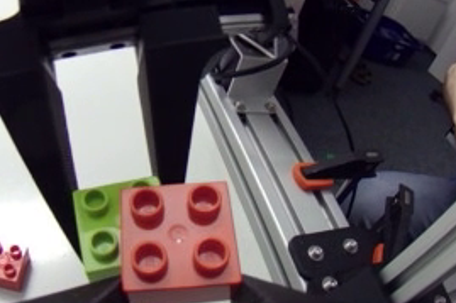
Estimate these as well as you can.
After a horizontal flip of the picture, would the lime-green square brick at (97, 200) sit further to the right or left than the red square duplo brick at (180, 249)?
Right.
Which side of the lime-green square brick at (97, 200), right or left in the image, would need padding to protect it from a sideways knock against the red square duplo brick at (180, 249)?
Right.
